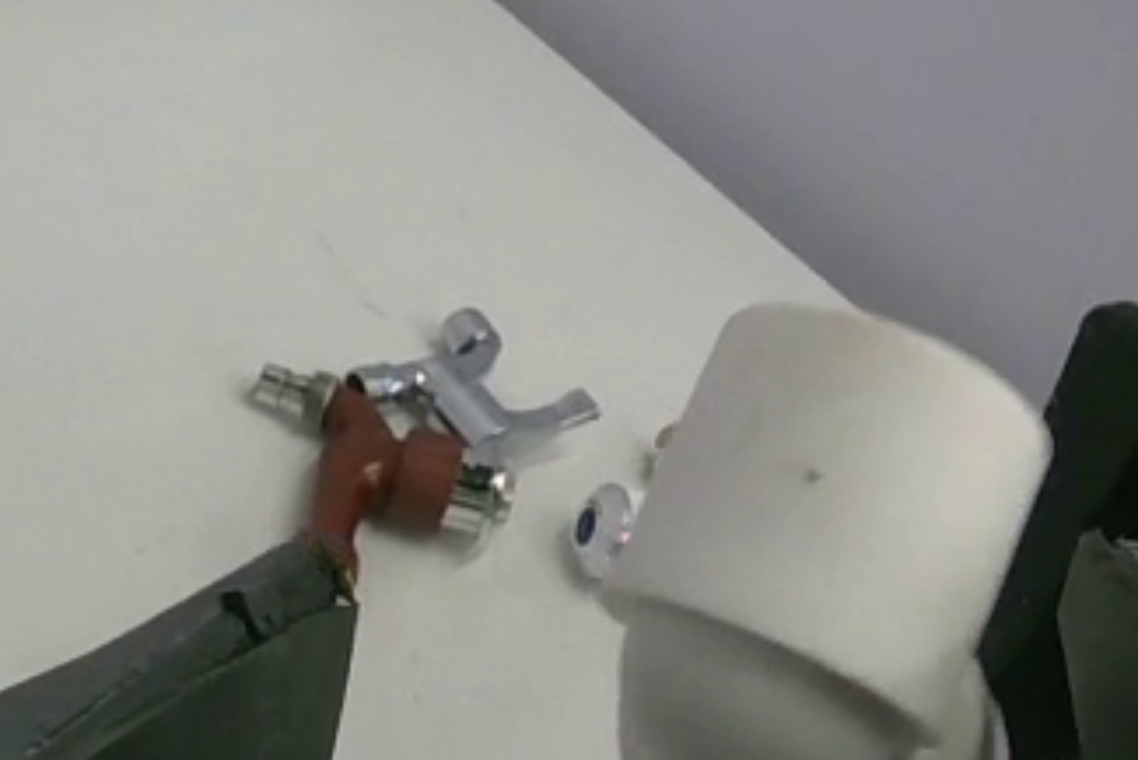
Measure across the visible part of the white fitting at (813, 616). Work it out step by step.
Physical span ~ 3.8 cm
Edges: (603, 590), (979, 637)
Apparent span = sqrt((979 - 603)**2 + (637 - 590)**2) = 379 px
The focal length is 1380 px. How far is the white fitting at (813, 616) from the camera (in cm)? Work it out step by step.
Depth = focal length * physical span / apparent span = 1380 * 3.8 / 379 = 13.8 cm
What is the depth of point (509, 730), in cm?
47.4
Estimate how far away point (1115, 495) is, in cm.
23.6
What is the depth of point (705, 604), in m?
0.131
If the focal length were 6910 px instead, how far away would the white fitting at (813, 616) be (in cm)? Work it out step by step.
Depth = focal length * physical span / apparent span = 6910 * 3.8 / 379 = 69.3 cm
